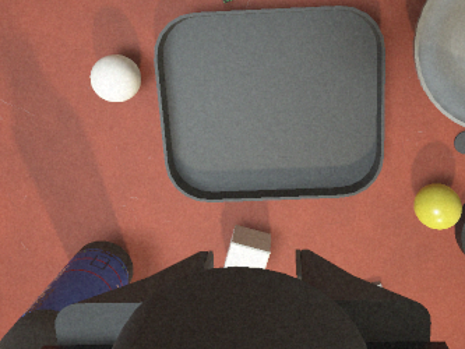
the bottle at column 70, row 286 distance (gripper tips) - 29.1 centimeters
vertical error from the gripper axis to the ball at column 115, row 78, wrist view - up 3.5 centimeters
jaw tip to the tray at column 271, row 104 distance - 26.2 centimeters
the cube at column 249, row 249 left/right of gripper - left
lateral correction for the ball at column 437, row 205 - right
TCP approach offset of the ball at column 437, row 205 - 22.6 centimeters
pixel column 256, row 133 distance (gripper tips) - 26.4 centimeters
